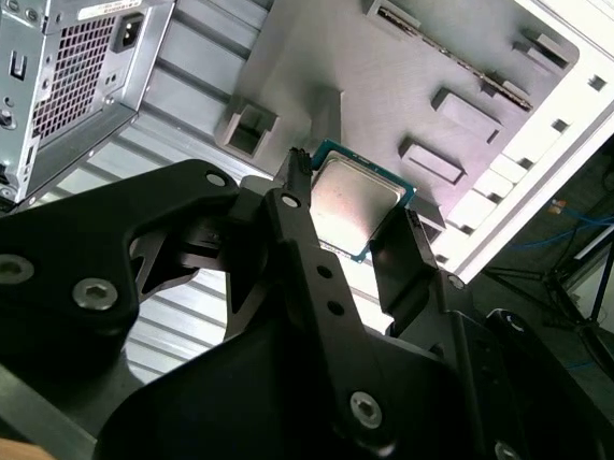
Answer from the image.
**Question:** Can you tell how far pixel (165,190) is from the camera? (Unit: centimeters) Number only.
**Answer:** 9.6

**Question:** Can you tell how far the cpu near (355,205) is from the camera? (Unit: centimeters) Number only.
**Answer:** 15.2

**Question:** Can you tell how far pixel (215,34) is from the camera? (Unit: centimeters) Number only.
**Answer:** 32.5

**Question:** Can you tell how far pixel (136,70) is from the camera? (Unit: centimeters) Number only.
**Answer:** 33.0

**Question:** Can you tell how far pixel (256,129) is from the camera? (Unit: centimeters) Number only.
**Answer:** 34.5

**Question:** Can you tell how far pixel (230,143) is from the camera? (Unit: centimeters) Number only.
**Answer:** 32.6

